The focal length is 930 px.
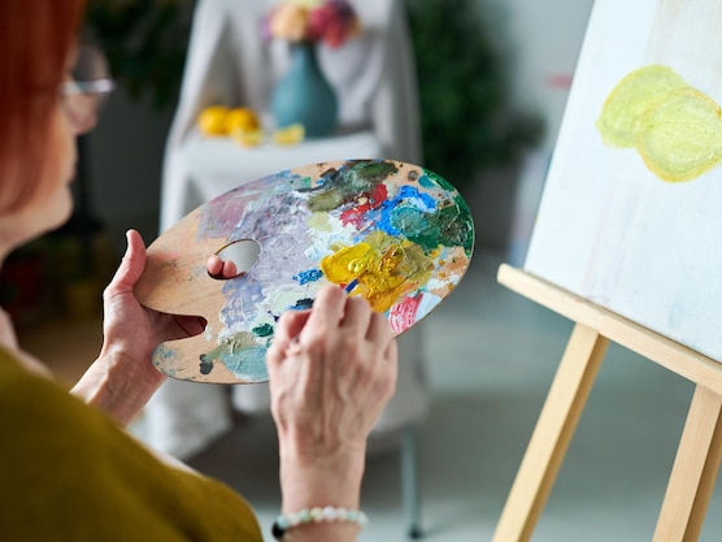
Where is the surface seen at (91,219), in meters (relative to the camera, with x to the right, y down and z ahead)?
(-1.02, -0.20, 3.50)

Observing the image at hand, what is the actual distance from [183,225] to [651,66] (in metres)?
0.61

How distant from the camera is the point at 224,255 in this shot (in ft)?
6.56

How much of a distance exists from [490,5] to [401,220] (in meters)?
3.08

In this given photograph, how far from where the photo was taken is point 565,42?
12.5ft

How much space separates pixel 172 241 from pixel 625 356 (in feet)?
7.83

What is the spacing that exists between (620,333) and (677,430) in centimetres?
169

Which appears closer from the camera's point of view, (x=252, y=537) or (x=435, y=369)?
(x=252, y=537)

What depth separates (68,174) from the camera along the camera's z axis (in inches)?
29.3

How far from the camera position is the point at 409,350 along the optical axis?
2.25 m

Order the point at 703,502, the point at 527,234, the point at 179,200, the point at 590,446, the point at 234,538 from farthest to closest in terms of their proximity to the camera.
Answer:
the point at 527,234
the point at 590,446
the point at 179,200
the point at 703,502
the point at 234,538

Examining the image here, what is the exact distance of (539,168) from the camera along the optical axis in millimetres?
3749

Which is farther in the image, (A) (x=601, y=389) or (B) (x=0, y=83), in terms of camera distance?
(A) (x=601, y=389)

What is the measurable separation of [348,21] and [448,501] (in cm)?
122

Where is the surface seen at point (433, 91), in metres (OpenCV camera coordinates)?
(0.28, -0.71, 3.66)

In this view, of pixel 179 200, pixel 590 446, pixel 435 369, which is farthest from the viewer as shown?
pixel 435 369

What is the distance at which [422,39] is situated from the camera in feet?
12.1

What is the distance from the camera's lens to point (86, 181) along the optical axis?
134 inches

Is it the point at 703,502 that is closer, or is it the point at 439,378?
the point at 703,502

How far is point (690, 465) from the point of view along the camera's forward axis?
1100 mm

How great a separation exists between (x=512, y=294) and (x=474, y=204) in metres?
0.59

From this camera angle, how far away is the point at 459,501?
2362 mm

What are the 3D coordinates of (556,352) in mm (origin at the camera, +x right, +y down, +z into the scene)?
(674, 282, 3194)
